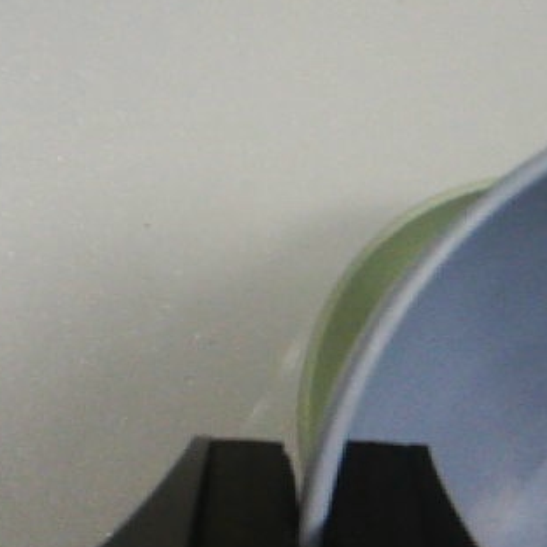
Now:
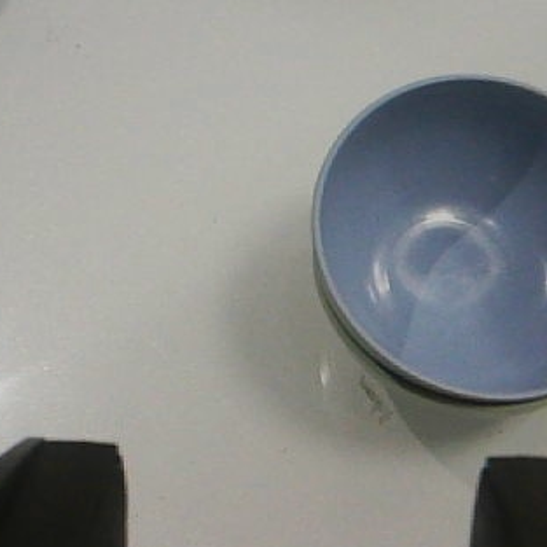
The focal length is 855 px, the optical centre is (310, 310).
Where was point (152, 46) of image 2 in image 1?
out of view
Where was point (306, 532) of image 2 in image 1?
out of view
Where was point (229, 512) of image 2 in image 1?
out of view
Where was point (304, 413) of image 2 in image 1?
out of view
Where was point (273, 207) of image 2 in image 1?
[237, 216]
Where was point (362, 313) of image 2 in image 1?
hidden
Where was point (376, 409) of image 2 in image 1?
out of view
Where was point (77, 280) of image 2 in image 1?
out of view
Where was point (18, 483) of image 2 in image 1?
on the gripper
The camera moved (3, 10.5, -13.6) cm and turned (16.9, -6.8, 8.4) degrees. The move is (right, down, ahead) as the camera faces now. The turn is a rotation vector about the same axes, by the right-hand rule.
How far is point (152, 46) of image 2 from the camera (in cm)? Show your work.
Match in image 1: out of view, so can't triangulate
Depth ≈ 47.1 cm
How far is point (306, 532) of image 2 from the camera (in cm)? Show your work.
Match in image 1: out of view, so can't triangulate
Depth ≈ 34.8 cm
